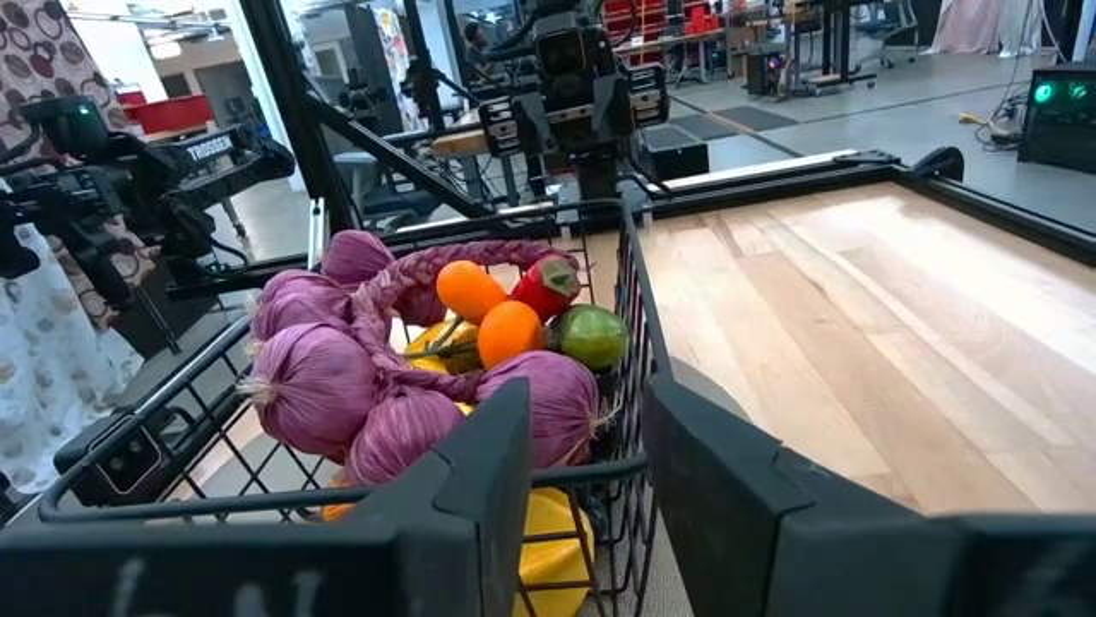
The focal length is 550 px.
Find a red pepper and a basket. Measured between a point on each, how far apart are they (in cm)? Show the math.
Red pepper: at (550, 285), depth ≈ 31.8 cm
Basket: at (158, 461), depth ≈ 41.5 cm
Difference across the image ≈ 32.6 cm
Depth difference = 41.5 - 31.8 = 9.7 cm
Distance = √(difference across the image² + depth difference²) = √(32.6² + 9.7²) = 34.0 cm
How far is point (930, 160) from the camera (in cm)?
66.7
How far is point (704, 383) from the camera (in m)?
0.395
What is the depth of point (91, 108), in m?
0.706
